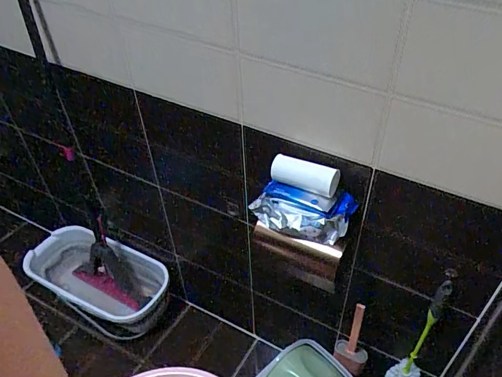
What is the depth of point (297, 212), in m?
0.77
